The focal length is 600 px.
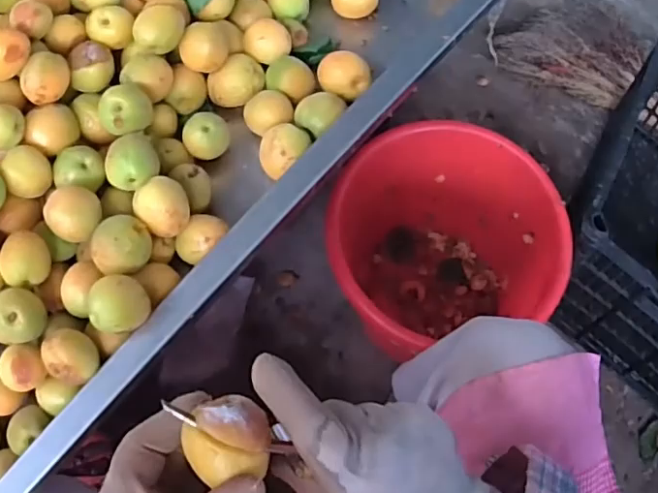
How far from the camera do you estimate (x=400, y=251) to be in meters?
0.946

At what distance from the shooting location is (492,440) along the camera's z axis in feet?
1.336

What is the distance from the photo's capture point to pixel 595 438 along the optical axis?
0.433m

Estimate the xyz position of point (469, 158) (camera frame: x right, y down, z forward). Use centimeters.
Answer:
(18.7, -11.9, 76.6)

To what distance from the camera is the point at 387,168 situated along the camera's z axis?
764mm

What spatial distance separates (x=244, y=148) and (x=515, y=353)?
30.7 centimetres

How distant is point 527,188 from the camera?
73.0 centimetres

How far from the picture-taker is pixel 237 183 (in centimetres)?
55.3

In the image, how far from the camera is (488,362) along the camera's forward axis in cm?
43.9

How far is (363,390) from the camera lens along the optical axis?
86.3 centimetres

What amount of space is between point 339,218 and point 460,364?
10.68 inches

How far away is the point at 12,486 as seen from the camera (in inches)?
15.01

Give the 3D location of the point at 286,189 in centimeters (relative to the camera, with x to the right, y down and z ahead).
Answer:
(-3.4, -4.7, 48.9)

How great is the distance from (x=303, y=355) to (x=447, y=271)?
0.265 m

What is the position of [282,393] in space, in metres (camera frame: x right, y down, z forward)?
(-0.022, 0.069, 0.275)
